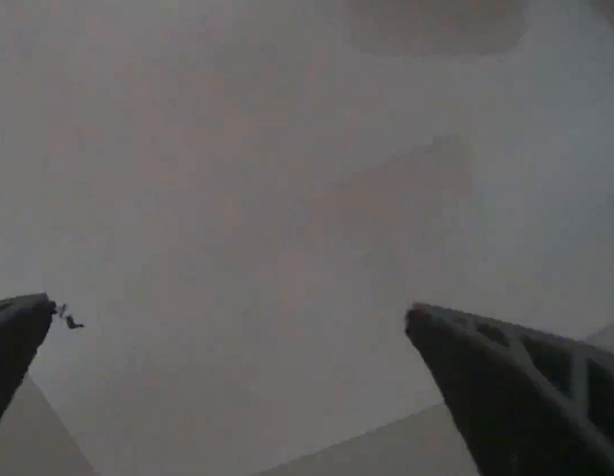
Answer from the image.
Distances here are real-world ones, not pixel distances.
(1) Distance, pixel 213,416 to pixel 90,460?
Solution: 0.160m
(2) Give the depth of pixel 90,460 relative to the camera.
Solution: 0.624m
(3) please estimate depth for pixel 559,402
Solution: 0.078m
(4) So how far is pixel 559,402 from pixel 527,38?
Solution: 0.482m
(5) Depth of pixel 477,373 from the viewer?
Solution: 0.096m
